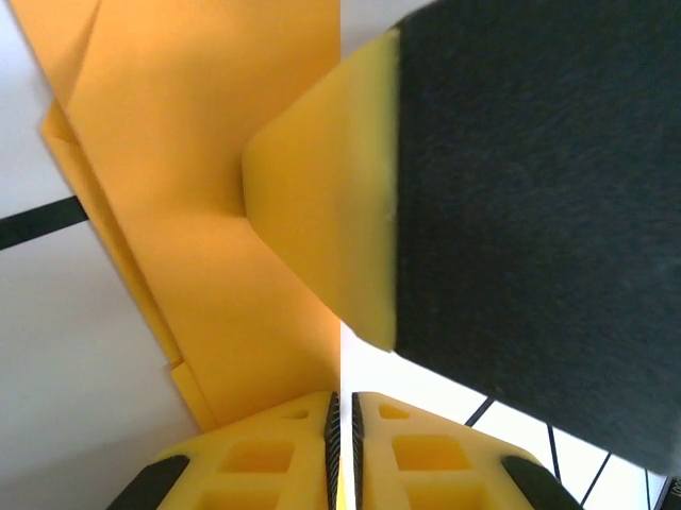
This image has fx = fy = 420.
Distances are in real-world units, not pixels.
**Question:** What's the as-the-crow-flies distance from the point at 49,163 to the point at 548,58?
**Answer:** 65 mm

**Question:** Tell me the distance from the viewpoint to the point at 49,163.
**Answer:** 61 mm

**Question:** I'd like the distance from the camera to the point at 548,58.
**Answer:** 36 mm

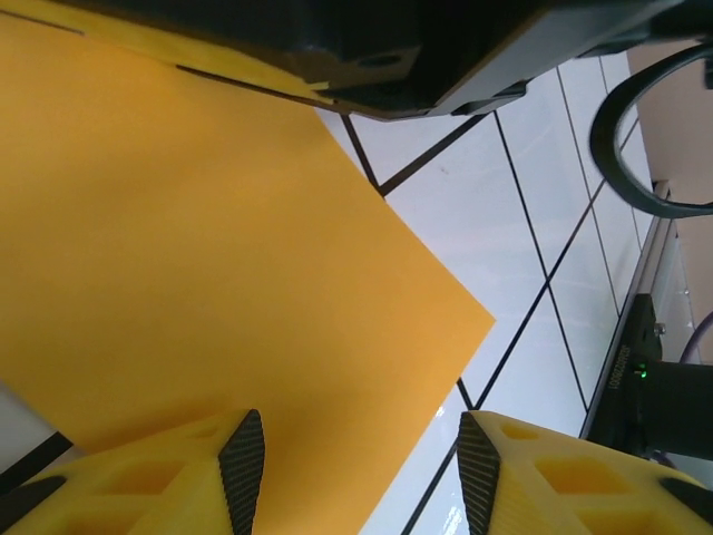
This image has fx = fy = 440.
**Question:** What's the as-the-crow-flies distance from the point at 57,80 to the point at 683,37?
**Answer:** 108 mm

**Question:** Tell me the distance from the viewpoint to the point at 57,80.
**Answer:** 83 mm

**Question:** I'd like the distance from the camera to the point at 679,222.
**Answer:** 533 mm

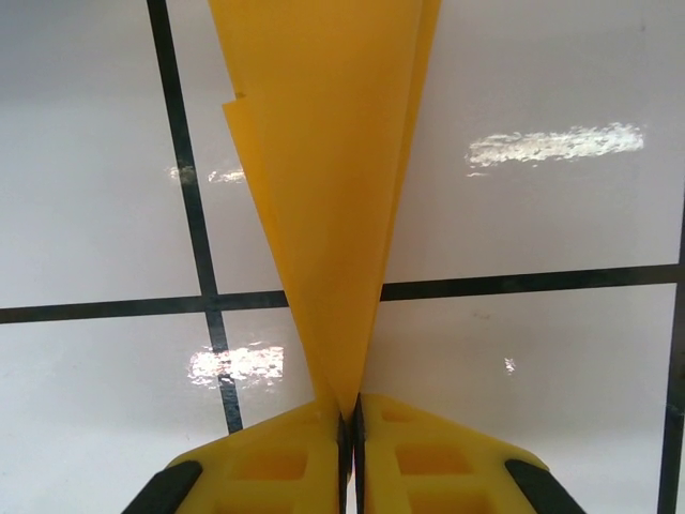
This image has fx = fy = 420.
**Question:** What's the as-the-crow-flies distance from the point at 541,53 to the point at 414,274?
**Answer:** 48 mm

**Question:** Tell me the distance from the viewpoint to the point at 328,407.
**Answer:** 82 mm

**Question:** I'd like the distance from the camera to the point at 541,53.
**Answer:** 77 mm

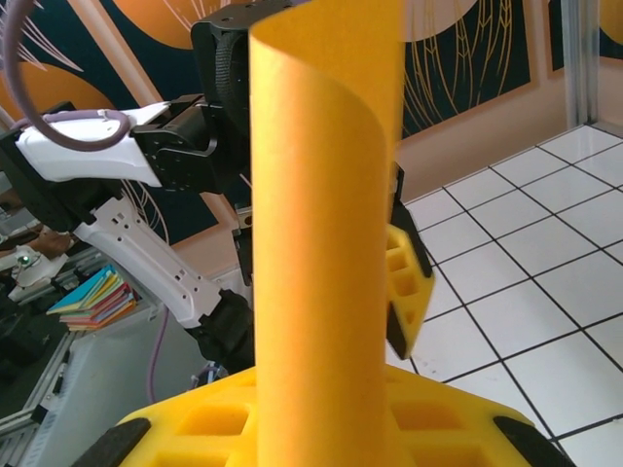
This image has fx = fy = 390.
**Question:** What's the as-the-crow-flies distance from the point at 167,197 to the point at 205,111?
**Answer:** 573 mm

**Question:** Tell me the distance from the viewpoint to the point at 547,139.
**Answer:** 785 mm

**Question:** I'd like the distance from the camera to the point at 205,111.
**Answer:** 264 mm

